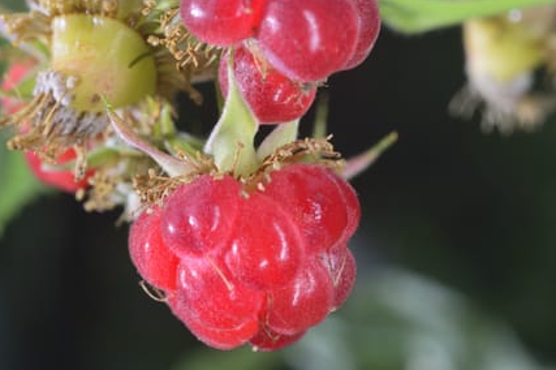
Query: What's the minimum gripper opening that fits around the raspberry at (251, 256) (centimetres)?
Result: 1.2
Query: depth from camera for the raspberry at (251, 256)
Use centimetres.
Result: 8.3
